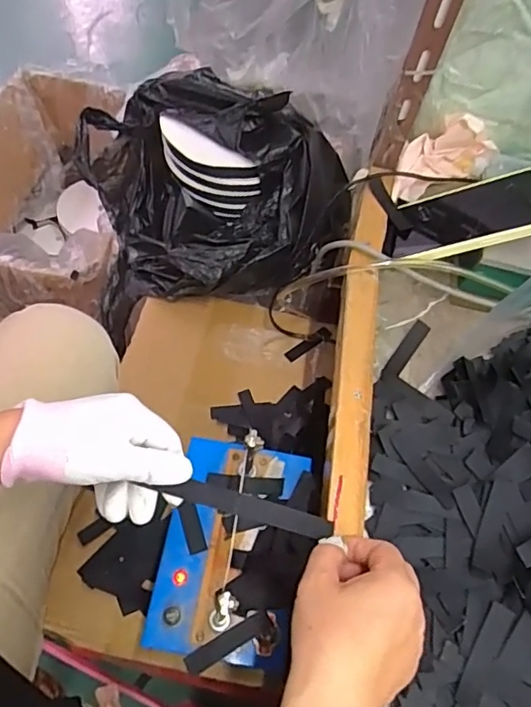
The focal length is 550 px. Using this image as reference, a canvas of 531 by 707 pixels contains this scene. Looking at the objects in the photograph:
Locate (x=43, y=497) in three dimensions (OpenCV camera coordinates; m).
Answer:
(-0.195, 0.126, 0.485)

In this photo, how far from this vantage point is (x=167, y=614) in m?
0.423

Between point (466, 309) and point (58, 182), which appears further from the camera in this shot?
point (58, 182)

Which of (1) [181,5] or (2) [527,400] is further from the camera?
(1) [181,5]

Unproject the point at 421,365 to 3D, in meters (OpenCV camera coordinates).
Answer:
(0.141, 0.011, 0.502)

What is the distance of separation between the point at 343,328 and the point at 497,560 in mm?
218

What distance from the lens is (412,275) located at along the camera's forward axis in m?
0.529

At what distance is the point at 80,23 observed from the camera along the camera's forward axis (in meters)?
1.882

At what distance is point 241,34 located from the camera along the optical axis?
58.5 cm

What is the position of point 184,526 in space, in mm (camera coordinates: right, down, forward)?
(-68, 146, 467)

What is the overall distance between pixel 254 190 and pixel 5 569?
54.2cm

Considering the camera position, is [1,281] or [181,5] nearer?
[181,5]

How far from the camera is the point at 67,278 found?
0.923 m

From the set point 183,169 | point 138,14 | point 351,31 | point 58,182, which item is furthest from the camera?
point 138,14

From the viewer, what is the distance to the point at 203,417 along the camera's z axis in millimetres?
652

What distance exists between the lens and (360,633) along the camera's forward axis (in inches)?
11.85

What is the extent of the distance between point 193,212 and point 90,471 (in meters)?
0.509

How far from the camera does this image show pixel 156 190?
2.624 ft

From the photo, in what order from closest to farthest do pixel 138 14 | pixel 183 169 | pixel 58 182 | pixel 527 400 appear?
pixel 527 400, pixel 183 169, pixel 58 182, pixel 138 14

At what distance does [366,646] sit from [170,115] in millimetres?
706

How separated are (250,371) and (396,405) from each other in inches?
9.86

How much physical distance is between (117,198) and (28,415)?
59.0 cm

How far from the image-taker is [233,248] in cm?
69.7
